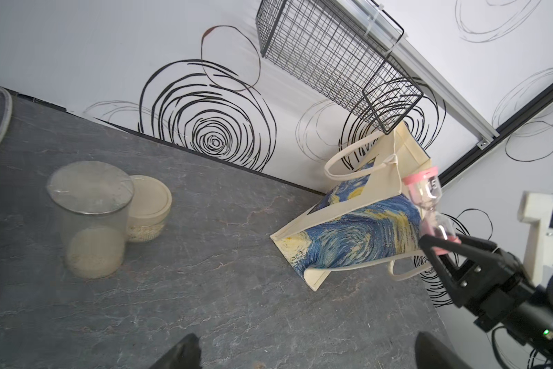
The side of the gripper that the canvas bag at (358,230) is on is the right.
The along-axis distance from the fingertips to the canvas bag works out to 34 cm.
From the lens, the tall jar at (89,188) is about 24 cm away.
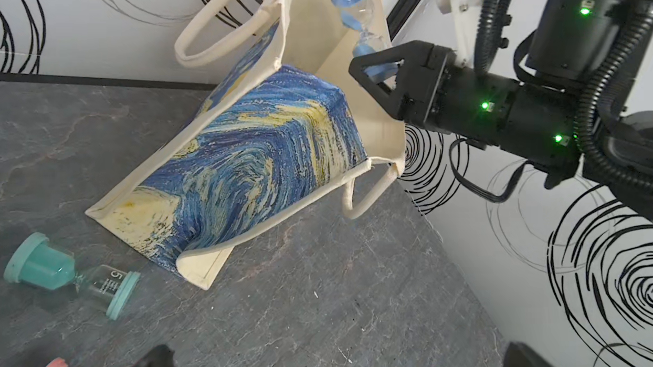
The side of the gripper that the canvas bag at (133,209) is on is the left.
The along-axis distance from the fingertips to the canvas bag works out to 27 cm.
